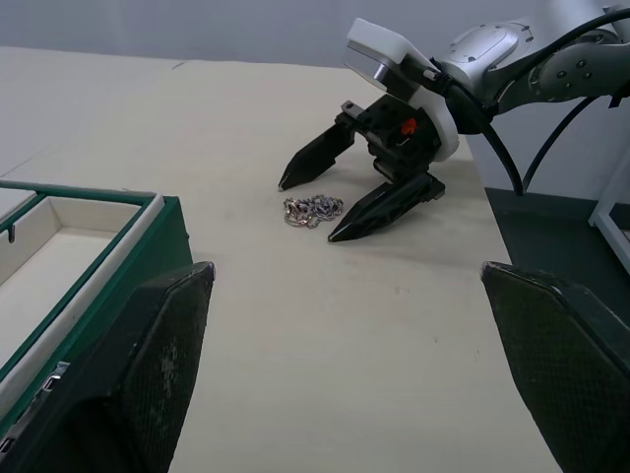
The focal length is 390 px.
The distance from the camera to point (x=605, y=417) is 6.0cm.
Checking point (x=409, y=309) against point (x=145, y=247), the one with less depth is point (x=145, y=247).
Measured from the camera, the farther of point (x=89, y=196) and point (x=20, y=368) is point (x=89, y=196).
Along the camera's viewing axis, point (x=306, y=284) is 22.3cm out.
